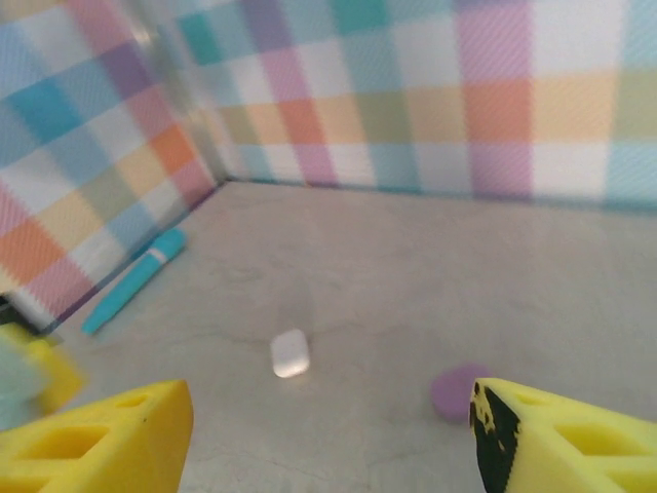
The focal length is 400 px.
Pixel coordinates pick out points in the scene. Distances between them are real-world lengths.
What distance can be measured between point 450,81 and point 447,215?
187 mm

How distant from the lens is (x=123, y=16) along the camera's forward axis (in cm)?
77.5

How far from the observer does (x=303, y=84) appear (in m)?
0.692

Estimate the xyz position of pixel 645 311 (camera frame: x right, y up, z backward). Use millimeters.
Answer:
(315, -62, -391)

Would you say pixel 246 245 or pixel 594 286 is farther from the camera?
pixel 246 245

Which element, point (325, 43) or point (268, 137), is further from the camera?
point (268, 137)

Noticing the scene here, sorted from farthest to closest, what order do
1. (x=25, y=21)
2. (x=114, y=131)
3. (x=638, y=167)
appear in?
1. (x=114, y=131)
2. (x=25, y=21)
3. (x=638, y=167)

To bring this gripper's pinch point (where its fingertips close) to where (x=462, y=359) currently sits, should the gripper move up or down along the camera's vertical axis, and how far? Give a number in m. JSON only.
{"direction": "down", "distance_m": 0.080}

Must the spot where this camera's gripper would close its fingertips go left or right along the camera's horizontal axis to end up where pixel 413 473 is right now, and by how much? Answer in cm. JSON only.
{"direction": "right", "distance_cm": 7.6}

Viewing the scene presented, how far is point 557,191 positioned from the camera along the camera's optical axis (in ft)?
1.849

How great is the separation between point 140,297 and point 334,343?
393mm

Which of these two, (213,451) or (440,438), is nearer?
(440,438)

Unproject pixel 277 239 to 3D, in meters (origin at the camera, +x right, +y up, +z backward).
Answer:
(-0.079, 0.014, -0.696)

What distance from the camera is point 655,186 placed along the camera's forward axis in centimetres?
49.3

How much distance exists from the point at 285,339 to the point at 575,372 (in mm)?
301

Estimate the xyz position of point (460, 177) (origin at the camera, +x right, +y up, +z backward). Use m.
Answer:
(0.216, 0.112, -0.636)

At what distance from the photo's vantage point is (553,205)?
0.578 meters

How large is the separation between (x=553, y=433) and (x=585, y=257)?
18.84 inches

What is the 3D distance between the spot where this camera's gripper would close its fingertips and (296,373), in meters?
0.384

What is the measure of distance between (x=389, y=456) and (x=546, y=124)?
1.454 feet

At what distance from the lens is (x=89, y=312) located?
2.324 ft

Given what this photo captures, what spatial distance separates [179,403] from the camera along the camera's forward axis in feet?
0.285

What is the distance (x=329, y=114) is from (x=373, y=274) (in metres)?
0.314

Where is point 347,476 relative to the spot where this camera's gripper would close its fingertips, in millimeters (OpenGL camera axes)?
(20, -171, -269)

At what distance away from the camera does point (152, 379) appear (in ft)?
1.750

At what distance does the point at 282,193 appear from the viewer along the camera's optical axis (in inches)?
32.40

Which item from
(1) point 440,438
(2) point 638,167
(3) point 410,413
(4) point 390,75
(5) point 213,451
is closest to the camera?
(1) point 440,438
